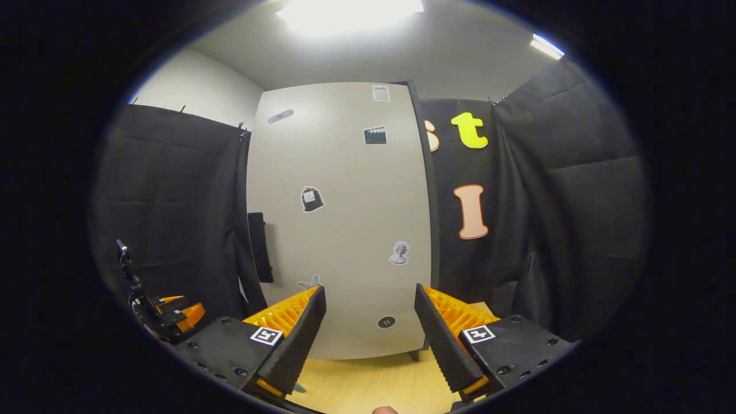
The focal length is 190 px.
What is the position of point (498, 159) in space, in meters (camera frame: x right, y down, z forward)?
(0.683, -0.309, 0.759)

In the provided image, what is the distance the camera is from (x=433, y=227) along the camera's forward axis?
0.33 m

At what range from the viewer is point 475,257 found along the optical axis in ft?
2.54

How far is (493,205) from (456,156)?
33.8 centimetres

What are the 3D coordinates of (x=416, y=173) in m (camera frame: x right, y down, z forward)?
(0.088, -0.080, 0.333)

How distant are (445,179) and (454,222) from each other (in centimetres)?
24.2

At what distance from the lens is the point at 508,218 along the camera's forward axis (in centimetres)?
72.0

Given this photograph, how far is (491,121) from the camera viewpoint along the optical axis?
763 millimetres

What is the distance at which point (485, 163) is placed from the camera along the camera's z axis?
77.9cm

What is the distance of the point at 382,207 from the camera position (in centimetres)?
32.5

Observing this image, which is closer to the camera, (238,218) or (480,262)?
(238,218)

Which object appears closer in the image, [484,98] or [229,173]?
[229,173]

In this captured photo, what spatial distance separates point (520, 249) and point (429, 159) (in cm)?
78.8

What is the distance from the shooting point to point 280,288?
11.65 inches

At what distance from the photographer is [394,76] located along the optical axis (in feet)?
3.17

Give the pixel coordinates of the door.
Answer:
(345, 230)

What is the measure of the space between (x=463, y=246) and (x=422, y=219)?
0.61 meters
